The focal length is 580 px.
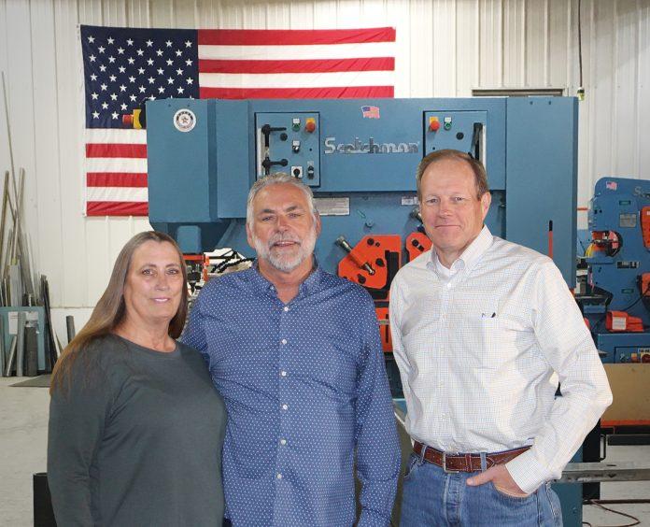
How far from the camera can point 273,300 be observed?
1.56m

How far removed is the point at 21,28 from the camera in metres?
6.97

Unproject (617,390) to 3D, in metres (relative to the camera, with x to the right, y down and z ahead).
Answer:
(2.40, 1.04, 4.71)

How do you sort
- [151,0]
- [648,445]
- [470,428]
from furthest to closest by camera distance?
[151,0]
[648,445]
[470,428]

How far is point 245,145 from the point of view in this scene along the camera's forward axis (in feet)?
9.46

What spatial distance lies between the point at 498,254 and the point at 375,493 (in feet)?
2.33

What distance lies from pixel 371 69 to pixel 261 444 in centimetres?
593

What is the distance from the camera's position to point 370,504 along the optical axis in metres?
1.51

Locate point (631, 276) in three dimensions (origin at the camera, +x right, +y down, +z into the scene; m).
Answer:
(2.79, 0.11, 5.23)

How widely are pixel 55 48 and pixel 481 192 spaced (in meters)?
6.93

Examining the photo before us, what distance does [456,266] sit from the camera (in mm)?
1550

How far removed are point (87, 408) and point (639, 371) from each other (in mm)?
4652

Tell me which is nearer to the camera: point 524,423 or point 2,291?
point 524,423

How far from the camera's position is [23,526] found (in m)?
3.29

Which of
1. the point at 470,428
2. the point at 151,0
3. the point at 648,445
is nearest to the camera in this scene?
the point at 470,428

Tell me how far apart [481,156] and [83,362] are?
7.18ft

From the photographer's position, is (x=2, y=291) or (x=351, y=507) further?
(x=2, y=291)

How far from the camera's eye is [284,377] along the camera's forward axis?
1.47 meters

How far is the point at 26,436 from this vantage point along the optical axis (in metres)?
4.74

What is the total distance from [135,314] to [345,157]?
169 cm

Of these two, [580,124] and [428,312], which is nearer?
[428,312]

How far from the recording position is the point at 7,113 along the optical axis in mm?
7016

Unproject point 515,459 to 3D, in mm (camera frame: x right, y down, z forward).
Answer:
(454, 465, 1368)
